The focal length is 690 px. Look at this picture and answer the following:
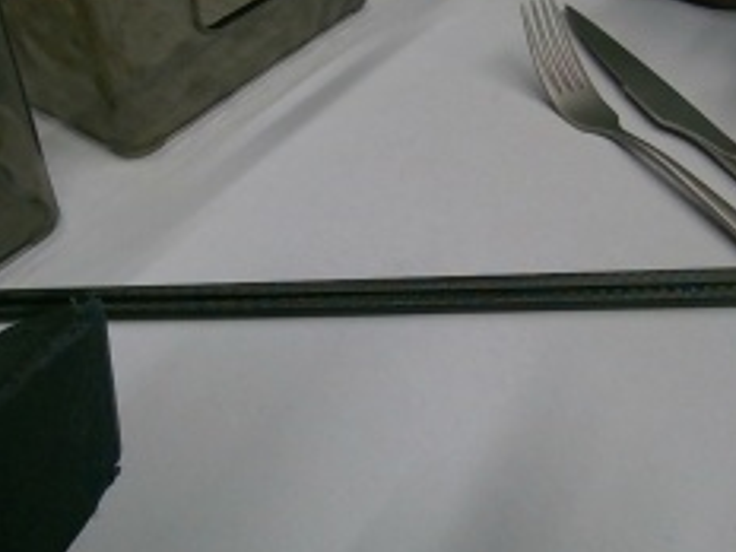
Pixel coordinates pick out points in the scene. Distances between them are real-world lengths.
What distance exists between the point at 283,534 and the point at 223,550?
14mm

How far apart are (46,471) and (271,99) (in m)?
0.211

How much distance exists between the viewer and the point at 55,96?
233 millimetres

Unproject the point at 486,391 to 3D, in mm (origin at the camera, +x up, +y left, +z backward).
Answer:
(-31, -32, -185)

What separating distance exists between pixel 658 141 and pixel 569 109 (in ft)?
0.120

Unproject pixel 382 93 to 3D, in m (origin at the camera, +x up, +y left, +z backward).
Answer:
(0.072, -0.006, -0.273)

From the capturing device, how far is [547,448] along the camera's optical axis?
175mm

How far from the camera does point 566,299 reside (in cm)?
20.6

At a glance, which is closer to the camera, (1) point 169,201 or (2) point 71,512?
(2) point 71,512

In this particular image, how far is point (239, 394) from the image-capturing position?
0.586 feet

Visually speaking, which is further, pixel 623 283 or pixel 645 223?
pixel 645 223

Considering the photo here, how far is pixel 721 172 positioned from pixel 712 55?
9.2 centimetres

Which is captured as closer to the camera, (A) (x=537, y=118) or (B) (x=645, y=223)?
(B) (x=645, y=223)

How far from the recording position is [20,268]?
201mm

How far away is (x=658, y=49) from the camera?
1.038ft

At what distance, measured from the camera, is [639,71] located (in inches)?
11.57

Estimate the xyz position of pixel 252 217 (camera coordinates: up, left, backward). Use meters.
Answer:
(0.019, 0.037, -0.222)

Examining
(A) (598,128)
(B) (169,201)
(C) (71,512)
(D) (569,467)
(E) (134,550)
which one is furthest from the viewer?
(A) (598,128)

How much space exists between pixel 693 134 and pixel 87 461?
10.06 inches

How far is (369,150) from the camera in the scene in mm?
249

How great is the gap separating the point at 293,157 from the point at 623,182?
11.9 cm

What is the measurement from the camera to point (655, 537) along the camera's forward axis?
0.529 ft

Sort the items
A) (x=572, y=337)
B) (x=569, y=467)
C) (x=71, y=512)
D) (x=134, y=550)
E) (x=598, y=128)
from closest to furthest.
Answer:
(x=71, y=512), (x=134, y=550), (x=569, y=467), (x=572, y=337), (x=598, y=128)
